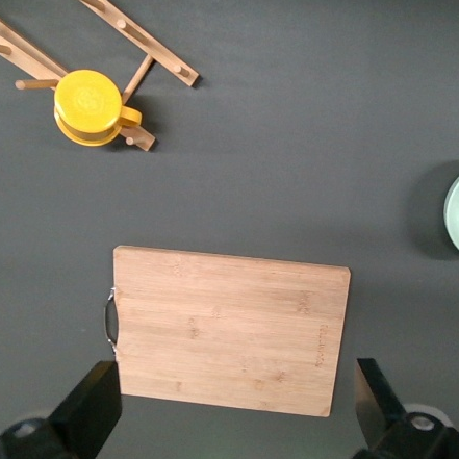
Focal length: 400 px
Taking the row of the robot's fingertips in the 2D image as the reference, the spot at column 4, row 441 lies below it.
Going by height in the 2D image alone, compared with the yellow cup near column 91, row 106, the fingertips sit lower.
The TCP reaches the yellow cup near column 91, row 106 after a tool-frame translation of 17.4 centimeters left, 17.3 centimeters up and 27.7 centimeters forward.
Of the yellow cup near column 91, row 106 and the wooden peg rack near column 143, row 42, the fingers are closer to the yellow cup.
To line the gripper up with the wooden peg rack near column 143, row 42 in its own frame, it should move 13.0 centimeters left and 25.6 centimeters up.
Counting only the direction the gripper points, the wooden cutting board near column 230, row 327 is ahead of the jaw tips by 40.6 centimeters.
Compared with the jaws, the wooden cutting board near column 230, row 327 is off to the left.
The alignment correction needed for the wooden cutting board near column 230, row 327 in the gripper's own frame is 3.9 centimeters left and 10.8 centimeters down.
